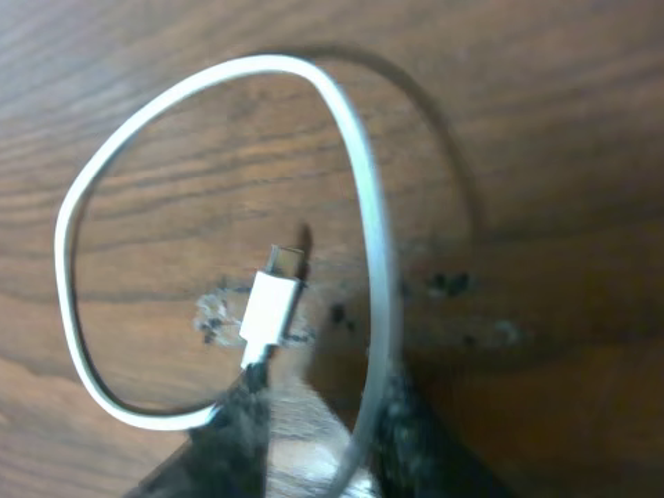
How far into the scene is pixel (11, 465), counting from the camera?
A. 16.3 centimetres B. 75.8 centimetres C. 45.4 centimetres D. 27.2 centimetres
A.
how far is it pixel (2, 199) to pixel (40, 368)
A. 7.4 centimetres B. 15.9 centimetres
A.
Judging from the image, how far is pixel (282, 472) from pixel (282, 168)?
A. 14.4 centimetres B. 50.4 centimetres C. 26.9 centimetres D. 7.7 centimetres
D.
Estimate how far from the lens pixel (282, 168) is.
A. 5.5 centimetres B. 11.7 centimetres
B.
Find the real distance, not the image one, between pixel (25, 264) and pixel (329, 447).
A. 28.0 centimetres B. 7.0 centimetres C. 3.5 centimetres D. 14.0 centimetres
D.
